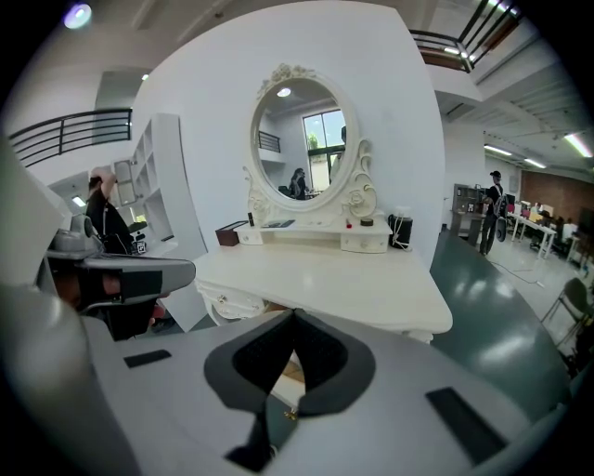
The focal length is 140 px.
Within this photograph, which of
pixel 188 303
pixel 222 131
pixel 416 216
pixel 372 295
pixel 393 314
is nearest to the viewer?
pixel 393 314

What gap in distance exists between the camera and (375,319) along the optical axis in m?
0.243

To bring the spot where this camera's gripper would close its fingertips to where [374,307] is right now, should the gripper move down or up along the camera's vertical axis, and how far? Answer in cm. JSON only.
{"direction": "down", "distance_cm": 9.1}

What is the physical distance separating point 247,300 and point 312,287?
233 millimetres

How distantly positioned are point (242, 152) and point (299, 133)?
34.1 centimetres

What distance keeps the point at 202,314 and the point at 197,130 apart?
1.623m

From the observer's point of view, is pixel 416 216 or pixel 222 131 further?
pixel 222 131

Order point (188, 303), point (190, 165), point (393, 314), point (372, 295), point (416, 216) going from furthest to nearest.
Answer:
point (188, 303) → point (190, 165) → point (416, 216) → point (372, 295) → point (393, 314)

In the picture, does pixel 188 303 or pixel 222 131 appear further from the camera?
pixel 188 303

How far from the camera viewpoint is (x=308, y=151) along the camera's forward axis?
1.833 ft

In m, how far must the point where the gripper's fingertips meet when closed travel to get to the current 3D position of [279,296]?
0.260

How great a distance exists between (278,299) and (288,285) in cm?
5.3

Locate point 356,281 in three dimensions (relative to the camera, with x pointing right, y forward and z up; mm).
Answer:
(167, 359, -107)

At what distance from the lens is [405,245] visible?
45.5 centimetres

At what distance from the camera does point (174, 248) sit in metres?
0.956

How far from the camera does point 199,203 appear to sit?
3.389 feet

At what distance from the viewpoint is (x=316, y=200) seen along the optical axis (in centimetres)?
60.0

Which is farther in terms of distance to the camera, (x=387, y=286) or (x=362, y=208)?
(x=362, y=208)

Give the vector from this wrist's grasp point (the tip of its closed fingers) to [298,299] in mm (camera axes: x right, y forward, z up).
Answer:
(14, 225, -89)

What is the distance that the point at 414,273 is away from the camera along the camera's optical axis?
332mm

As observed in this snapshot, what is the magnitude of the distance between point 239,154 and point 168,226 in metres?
1.406

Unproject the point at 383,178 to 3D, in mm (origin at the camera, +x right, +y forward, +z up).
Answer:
(342, 465, 248)

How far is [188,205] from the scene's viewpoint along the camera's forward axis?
41.04 inches

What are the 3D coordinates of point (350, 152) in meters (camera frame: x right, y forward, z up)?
(0.209, 0.466, 0.342)

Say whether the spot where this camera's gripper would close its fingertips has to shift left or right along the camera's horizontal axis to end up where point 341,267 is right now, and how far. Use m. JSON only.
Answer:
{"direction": "right", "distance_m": 0.152}

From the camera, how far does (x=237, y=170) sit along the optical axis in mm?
742

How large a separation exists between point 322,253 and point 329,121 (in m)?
0.550
